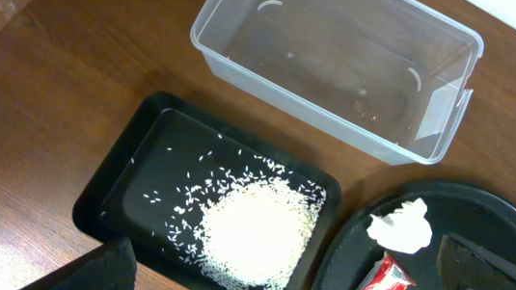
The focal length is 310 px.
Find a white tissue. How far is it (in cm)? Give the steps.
Position in the image: (400, 231)
Endpoints: (375, 240), (427, 221)
Size in pixels = √((427 - 375)² + (240 - 221)²) = 55 px
Actual size ≈ 6.6 cm
Distance from the camera = focal length × actual size / size in pixels = 310 × 6.6 / 55 = 37.2 cm
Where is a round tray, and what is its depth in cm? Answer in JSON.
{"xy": [469, 212], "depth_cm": 43.2}
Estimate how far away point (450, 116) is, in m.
0.365
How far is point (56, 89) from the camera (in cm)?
41.3
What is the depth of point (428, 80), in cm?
47.0
